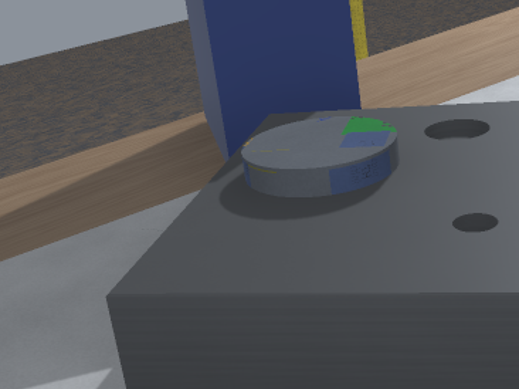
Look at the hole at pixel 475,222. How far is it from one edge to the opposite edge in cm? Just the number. 1.1
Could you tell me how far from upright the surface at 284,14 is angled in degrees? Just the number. 0
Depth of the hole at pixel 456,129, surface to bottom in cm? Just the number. 0.4
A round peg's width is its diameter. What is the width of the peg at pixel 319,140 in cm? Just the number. 4.7
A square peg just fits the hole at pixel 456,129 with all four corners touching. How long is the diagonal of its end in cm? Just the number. 2.2
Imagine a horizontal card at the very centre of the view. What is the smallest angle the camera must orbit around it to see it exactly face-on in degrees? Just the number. 69
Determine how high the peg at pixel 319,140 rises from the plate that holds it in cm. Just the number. 0.9
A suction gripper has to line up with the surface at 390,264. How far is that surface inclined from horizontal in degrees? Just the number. 0
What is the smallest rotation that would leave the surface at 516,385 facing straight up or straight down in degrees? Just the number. 90
